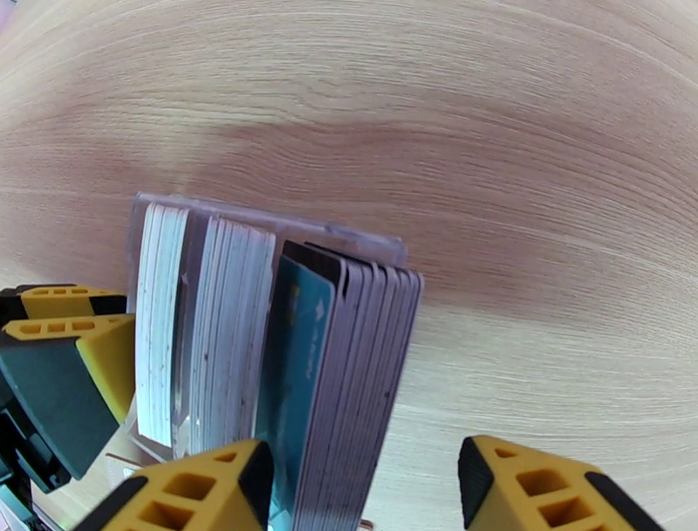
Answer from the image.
Question: How far does pixel (311, 472) lie from the point of view of this shot (inches)?
Answer: It's about 3.0 inches away.

Question: which is deeper pixel (605, 103) or pixel (181, 354)
Answer: Pixel (605, 103) is the farther one.

Question: Is pixel (332, 519) nearer the camera than pixel (575, 310), or is it the reverse?
Answer: It's pixel (332, 519).

